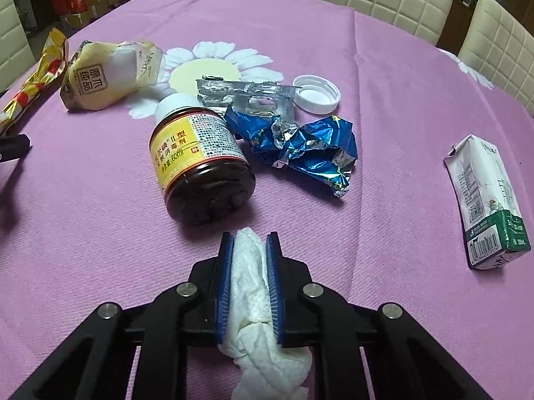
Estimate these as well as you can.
Q: Where along the depth axis is the brown medicine bottle, counting from the camera in centimetres?
A: About 10.2 cm from the camera.
Q: Give me the range from the camera to the gold snack bag. [centimetres]
A: The camera is 15.9 cm from the gold snack bag.
Q: Give me the range from the camera to the crumpled white tissue. [centimetres]
A: That's 9.1 cm.
Q: Ignore everything else; how wide is the brown medicine bottle in centimetres?
A: roughly 3.9 cm
Q: Which one is more distant from the lens: the blister pack or the bench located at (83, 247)?
A: Probably the blister pack.
Q: Can you tell me whether the white cap or the crushed blue foil wrapper is closer to the camera?
A: That would be the crushed blue foil wrapper.
